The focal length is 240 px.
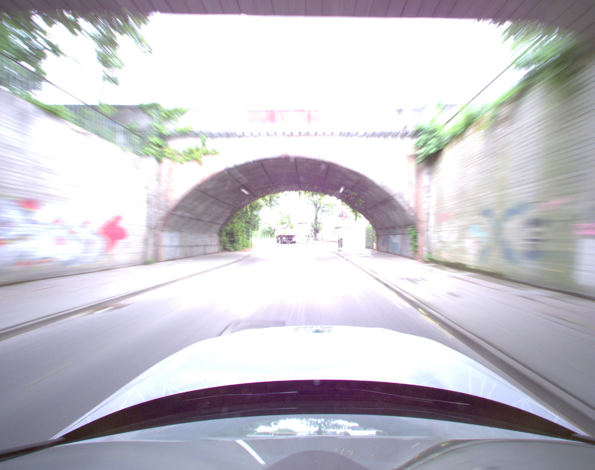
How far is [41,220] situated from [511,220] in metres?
14.4

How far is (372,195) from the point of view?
47.8ft

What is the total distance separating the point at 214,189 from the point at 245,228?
1168cm

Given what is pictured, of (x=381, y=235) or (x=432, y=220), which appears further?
(x=381, y=235)

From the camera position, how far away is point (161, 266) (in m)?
12.3

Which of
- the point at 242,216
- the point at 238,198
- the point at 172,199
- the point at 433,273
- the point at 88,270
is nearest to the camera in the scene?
the point at 433,273

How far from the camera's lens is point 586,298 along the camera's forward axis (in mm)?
4565

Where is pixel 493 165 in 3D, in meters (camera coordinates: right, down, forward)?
(6.42, -2.24, 7.48)

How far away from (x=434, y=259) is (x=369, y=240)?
43.3ft

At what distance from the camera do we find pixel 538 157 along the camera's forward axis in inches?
232

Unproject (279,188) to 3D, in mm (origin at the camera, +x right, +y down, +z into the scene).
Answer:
(-1416, -3774, 19674)

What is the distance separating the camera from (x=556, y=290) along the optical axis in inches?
207

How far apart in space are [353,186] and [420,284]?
375 inches

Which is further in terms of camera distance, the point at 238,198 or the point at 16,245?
the point at 238,198

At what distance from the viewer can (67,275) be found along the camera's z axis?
28.7ft

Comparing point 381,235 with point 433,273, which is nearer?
point 433,273

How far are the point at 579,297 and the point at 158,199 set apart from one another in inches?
632

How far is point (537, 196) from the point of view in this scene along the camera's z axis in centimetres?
586

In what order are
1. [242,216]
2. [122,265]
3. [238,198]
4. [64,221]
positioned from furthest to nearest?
[242,216] > [238,198] > [122,265] > [64,221]

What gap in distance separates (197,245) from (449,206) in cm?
1580

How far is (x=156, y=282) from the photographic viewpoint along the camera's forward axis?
831 cm

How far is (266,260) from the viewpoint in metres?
15.5

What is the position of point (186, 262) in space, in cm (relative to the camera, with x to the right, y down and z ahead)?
(-632, 154, 1414)
